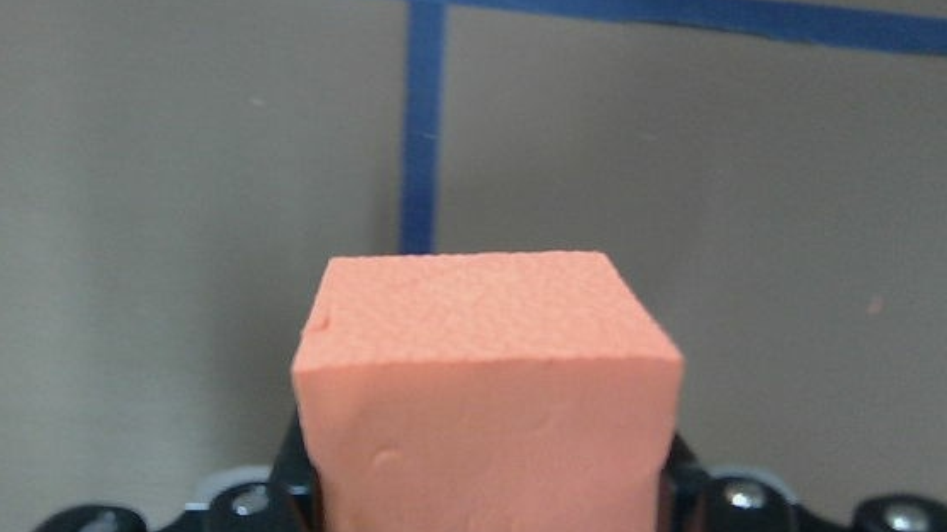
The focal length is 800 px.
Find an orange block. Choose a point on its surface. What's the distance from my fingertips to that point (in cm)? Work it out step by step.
Where the fingertips would meet: pixel (474, 428), depth ≈ 15.9 cm
Orange block: pixel (488, 398), depth ≈ 12.1 cm
Ahead = object depth − fingertip depth = 12.1 − 15.9 = -3.8 cm
Right of the fingertips ≈ 0.0 cm
Down from the fingertips ≈ -1.4 cm
Straight-line distance = √(ahead² + right² + down²) = √((-3.8)² + 0.0² + (-1.4)²) = 4.0 cm
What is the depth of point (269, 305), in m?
0.215
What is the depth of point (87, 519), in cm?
10.6
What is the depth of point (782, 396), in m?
0.217
